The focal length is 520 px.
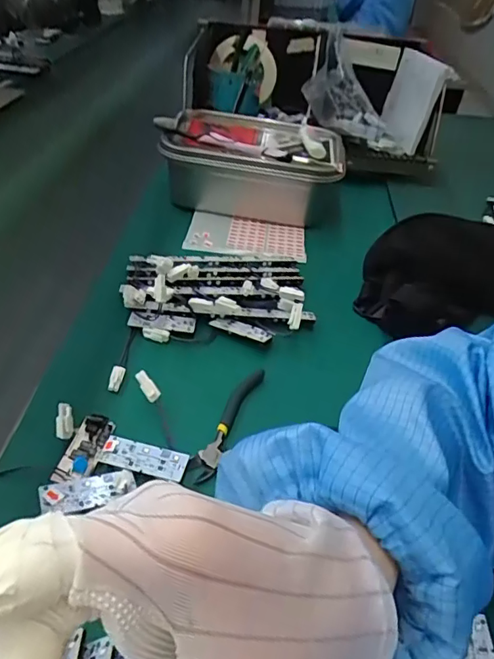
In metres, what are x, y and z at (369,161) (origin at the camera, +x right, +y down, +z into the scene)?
(0.193, -0.265, 0.819)

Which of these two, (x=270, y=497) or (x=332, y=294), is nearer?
(x=270, y=497)

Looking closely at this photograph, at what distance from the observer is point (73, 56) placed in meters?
1.406

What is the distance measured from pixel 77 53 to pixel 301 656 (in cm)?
163.1

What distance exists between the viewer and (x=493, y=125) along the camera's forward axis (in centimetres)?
105.2

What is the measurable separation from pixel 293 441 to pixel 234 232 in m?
0.511

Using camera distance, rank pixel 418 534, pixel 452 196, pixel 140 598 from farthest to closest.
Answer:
pixel 452 196
pixel 418 534
pixel 140 598

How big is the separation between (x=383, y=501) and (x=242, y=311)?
35.8 cm

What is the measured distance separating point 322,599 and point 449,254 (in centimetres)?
48.2

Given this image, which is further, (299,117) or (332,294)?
(299,117)

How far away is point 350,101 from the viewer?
2.700 ft

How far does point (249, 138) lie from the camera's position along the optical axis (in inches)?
27.98

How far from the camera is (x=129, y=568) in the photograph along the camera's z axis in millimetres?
127

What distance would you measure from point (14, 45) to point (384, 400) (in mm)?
1179

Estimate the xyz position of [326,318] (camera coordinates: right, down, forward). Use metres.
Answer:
(0.085, -0.012, 0.558)

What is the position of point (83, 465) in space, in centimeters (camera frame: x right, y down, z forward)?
(-11.9, 9.9, 37.9)

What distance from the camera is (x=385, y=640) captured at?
160mm

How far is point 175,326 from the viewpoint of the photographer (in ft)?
1.678

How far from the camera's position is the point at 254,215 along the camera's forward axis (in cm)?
71.0

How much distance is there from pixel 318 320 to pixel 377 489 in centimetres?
36.6

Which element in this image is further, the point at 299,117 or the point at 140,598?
the point at 299,117

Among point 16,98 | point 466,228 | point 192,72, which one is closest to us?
point 466,228

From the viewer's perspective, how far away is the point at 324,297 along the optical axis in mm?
594
